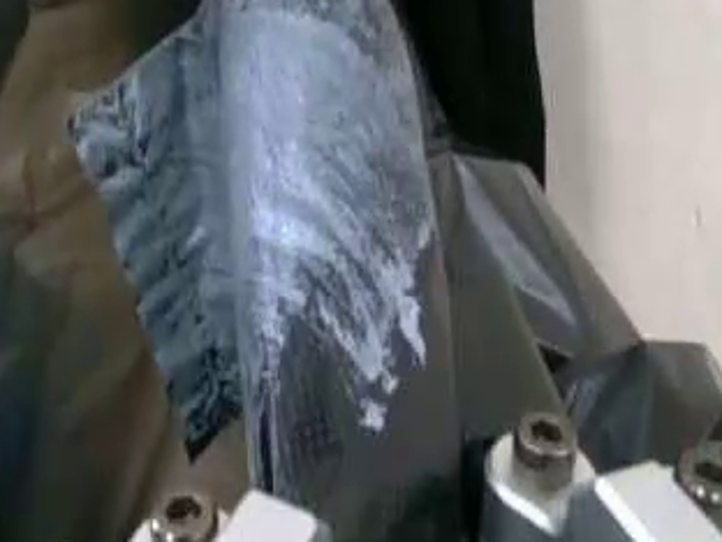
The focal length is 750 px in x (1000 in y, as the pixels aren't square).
the spot at x=706, y=191 z-depth: 16 inches
the spot at x=572, y=86 z-depth: 17 inches
the spot at x=674, y=147 z-depth: 16 inches
the spot at x=577, y=123 z-depth: 17 inches
the spot at x=667, y=103 z-depth: 16 inches
